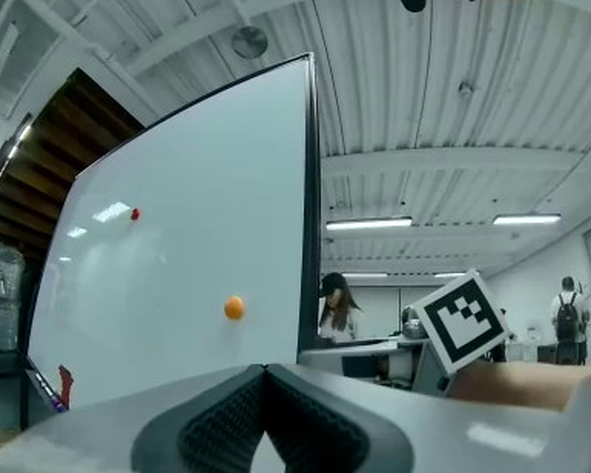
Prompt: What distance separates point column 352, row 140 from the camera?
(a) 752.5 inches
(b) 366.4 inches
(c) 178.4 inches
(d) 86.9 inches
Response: (d) 86.9 inches

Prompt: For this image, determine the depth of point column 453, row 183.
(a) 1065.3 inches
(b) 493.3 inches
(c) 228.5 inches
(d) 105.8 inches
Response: (d) 105.8 inches

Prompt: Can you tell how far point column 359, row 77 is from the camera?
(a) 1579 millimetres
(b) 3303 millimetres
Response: (a) 1579 millimetres

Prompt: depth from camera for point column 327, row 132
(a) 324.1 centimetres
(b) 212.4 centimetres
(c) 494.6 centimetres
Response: (b) 212.4 centimetres

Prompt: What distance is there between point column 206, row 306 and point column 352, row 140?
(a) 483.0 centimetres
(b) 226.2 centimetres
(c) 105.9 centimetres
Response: (b) 226.2 centimetres

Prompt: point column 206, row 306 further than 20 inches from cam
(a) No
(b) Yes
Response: (a) No

